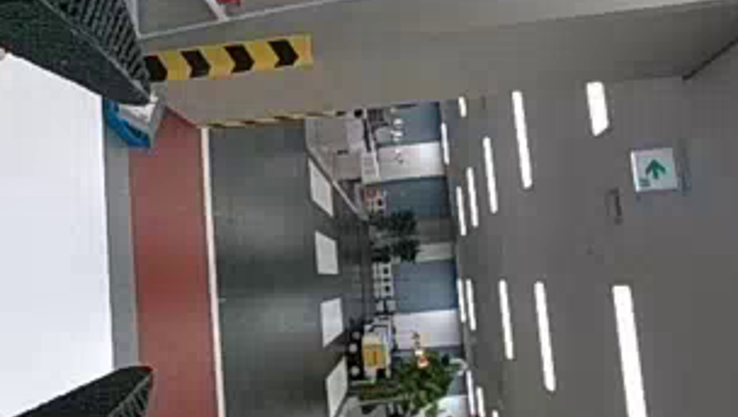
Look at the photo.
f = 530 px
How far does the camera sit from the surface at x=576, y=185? 477.8 cm
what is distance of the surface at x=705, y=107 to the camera 272.2 cm
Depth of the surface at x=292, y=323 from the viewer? 505.0 cm
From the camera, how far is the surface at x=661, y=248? 329.1 cm
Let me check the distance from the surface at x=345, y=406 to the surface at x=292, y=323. 310.3 cm
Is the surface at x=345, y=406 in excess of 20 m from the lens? no
